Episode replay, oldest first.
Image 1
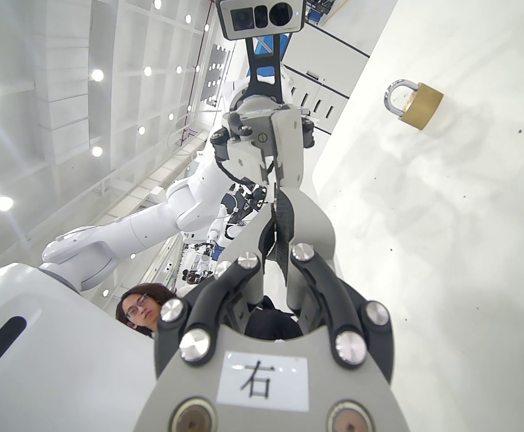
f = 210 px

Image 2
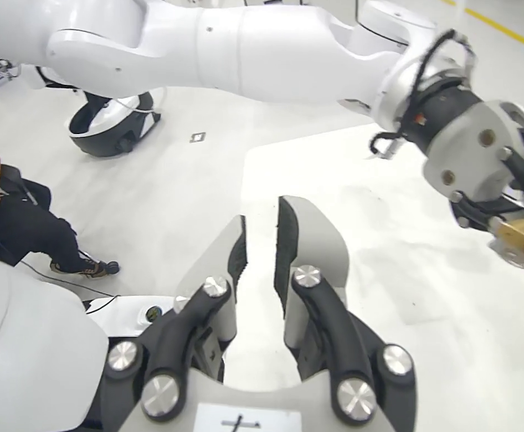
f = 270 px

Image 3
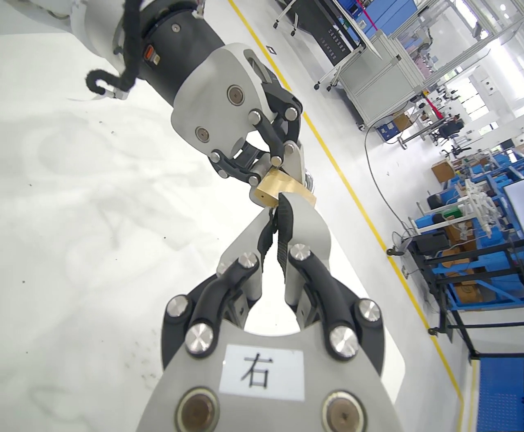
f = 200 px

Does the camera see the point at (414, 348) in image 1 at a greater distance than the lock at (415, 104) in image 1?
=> No
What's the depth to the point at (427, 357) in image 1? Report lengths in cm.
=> Around 16.5 centimeters.
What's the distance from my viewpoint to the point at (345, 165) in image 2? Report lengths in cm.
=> I'd estimate 53.6 centimeters.
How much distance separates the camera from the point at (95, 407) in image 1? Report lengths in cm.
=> Roughly 27.0 centimeters from the viewpoint.
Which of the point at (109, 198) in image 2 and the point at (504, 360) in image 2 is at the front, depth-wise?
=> Should be the point at (504, 360) in image 2.
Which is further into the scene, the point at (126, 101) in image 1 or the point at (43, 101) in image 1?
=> The point at (126, 101) in image 1 is the farther one.
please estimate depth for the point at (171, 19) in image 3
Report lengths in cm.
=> Depth: 10.1 centimeters.
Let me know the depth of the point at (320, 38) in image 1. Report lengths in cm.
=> It's 160.6 centimeters away.
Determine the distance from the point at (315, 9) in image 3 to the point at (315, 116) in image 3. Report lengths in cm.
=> I'd say 163.1 centimeters.
